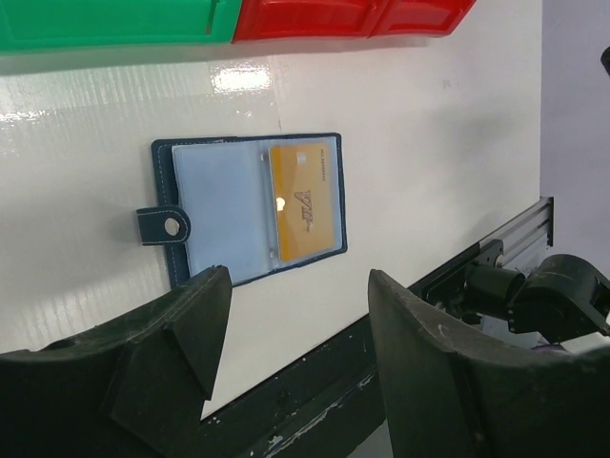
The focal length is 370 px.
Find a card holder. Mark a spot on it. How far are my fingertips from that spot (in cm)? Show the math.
Where the fingertips would meet: pixel (297, 273), depth ~ 15.0 cm
Card holder: pixel (253, 205), depth ~ 26.2 cm
Ahead = object depth - fingertip depth = 26.2 - 15.0 = 11.2 cm
Right of the fingertips ~ -3.5 cm
Down from the fingertips ~ -3.5 cm
Total distance = sqrt(ahead**2 + right**2 + down**2) = sqrt(11.2**2 + (-3.5)**2 + (-3.5)**2) = 12.2 cm
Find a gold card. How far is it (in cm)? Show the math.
Pixel: (301, 171)
Edges: (300, 145), (310, 255)
Size in the image = sqrt((310 - 300)**2 + (255 - 145)**2) = 110 px
Real size ~ 8.6 cm
Depth = focal length * real size / size in the image = 370 * 8.6 / 110 = 28.9 cm
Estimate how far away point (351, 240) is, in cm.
34.2
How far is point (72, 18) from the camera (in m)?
0.155
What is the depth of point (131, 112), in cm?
21.1
